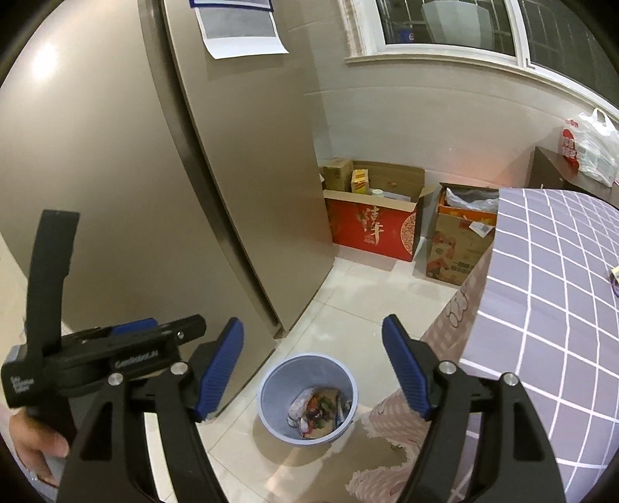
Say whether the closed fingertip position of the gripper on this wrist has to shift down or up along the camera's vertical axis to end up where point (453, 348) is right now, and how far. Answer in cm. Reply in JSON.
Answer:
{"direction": "down", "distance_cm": 3.3}

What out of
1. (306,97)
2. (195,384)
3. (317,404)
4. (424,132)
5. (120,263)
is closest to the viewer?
(195,384)

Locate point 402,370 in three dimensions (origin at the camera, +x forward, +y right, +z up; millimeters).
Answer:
(85, 37, -45)

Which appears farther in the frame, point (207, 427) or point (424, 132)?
point (424, 132)

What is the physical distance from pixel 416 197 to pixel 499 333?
1.079 m

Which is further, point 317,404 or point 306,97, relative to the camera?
point 306,97

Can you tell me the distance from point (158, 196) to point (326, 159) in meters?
0.951

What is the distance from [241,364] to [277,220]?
491 mm

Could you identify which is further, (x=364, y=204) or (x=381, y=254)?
(x=381, y=254)

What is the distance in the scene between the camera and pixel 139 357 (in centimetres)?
9.8

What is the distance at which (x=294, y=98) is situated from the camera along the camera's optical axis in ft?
2.061

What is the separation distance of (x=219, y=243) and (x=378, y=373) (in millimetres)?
661

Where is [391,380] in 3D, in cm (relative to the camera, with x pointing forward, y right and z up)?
(71.0, 26.9, -41.6)

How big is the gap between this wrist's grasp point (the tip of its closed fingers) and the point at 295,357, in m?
0.513

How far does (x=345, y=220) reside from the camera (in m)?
1.128

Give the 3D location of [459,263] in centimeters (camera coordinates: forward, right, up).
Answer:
(85.0, 60.4, -1.7)

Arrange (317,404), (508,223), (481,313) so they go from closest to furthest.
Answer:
(481,313) < (508,223) < (317,404)

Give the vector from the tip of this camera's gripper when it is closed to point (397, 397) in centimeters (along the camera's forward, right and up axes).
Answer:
(11.1, 10.1, -13.1)

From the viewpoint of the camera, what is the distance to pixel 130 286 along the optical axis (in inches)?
14.54

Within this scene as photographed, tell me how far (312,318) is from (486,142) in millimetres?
1055

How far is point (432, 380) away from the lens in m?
0.070

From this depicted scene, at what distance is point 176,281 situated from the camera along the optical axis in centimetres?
46.8

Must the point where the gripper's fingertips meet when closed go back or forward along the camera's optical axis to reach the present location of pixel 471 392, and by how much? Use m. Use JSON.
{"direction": "back", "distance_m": 0.071}

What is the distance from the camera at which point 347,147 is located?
1114mm

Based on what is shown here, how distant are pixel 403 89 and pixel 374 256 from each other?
0.808 metres

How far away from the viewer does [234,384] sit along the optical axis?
71.5 centimetres

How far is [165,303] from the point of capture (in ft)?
1.479
